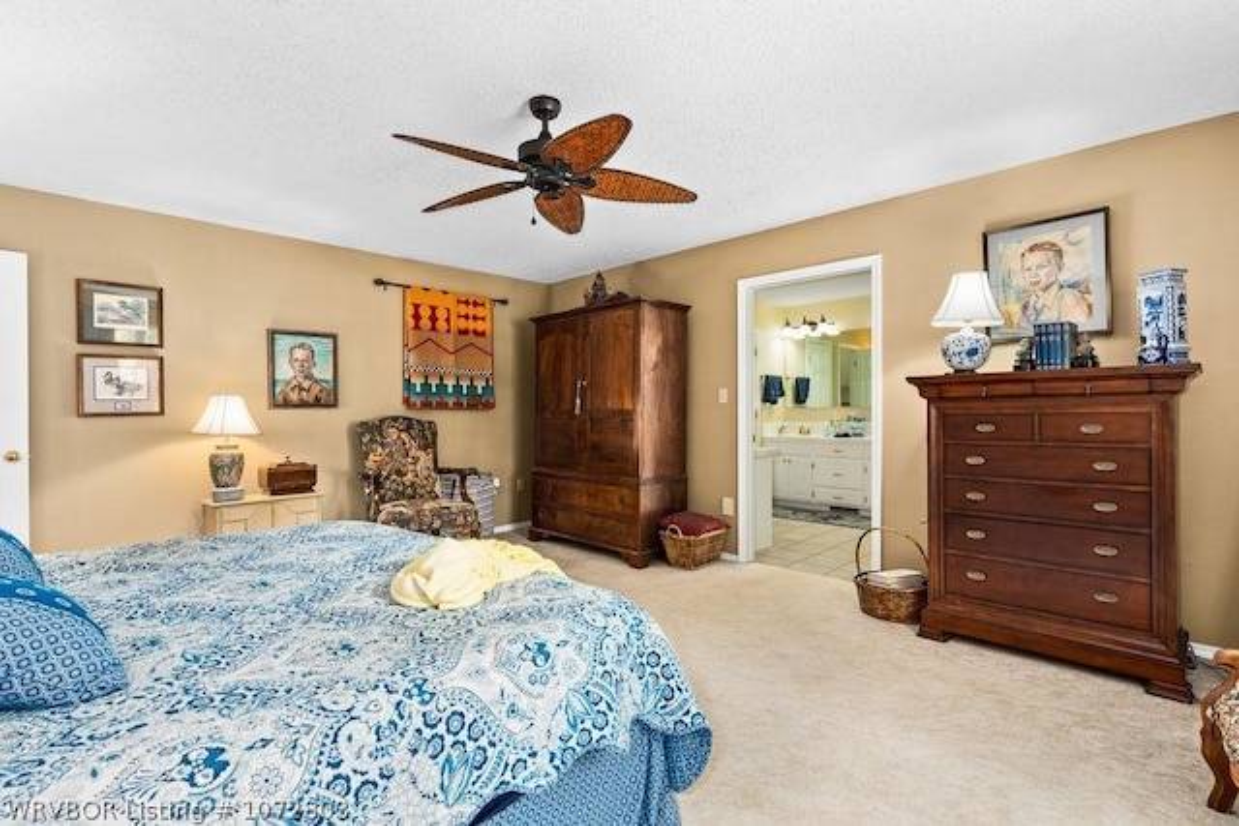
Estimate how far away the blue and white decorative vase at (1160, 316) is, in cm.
247.1
